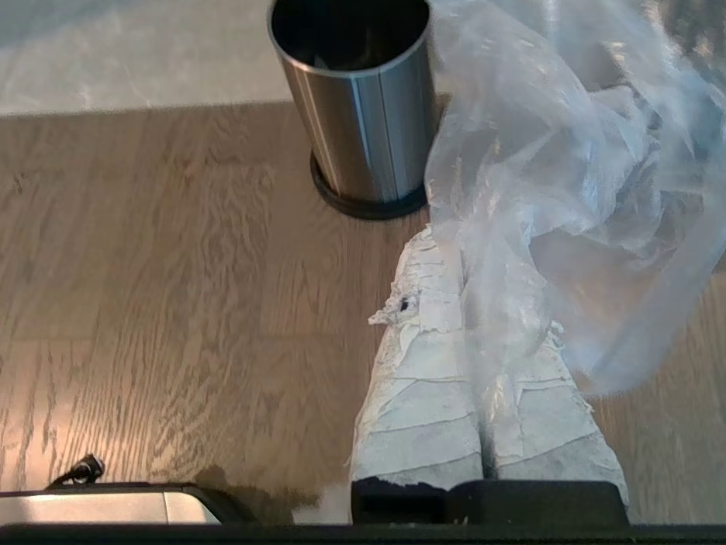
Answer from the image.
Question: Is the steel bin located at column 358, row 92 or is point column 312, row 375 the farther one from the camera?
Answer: point column 312, row 375

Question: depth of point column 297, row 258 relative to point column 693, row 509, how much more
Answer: approximately 8.5 in

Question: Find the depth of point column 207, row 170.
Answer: approximately 35.0 in

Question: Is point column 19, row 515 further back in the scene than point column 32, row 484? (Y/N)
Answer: N

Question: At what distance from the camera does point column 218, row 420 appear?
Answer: approximately 28.2 in

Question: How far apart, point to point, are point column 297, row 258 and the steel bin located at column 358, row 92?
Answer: approximately 12.1 in

